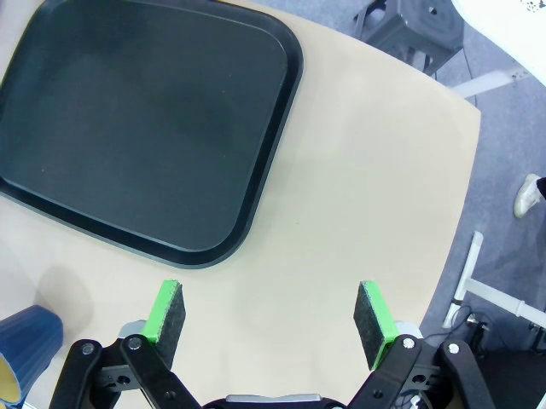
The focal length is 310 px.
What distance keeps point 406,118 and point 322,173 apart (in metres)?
0.120

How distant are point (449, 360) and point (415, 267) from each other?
0.275 meters

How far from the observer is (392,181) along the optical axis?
0.317 meters

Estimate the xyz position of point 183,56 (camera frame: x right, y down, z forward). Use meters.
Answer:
(-0.091, -0.156, 0.277)

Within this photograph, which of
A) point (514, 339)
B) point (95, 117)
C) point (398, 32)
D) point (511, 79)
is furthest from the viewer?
point (514, 339)

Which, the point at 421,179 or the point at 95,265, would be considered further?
the point at 421,179

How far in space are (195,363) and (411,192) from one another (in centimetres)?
30.9

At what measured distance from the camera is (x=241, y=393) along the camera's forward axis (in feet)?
1.052

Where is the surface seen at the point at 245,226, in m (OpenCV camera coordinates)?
(-0.027, 0.015, 0.289)

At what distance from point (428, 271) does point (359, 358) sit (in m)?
0.134

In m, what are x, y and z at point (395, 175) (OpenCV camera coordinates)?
(0.132, -0.039, 0.317)

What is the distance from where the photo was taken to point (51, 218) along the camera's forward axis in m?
0.269

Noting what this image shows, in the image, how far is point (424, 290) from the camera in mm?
336

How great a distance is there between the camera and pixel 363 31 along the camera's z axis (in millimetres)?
1029

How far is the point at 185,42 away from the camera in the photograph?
275mm

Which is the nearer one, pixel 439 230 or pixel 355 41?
pixel 355 41

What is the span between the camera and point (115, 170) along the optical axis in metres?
0.280

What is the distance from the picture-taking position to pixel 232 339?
1.026 ft

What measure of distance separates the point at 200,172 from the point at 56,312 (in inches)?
9.61

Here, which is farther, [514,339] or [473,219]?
[514,339]

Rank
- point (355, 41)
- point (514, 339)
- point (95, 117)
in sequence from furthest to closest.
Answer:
point (514, 339) → point (355, 41) → point (95, 117)

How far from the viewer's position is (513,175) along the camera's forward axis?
1298 mm

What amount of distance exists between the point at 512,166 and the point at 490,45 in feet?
2.266
